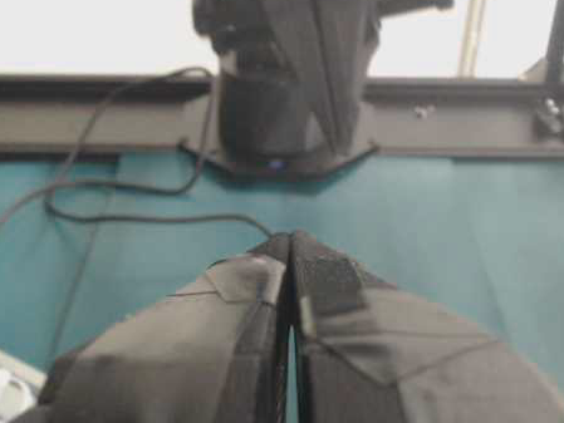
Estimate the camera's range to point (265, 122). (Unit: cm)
around 74.9 cm
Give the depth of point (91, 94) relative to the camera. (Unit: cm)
around 90.8 cm
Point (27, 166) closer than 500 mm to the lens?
no
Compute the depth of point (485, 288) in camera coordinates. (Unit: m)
around 0.633 m
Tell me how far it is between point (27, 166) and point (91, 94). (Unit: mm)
around 155 mm
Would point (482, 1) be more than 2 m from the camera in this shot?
no
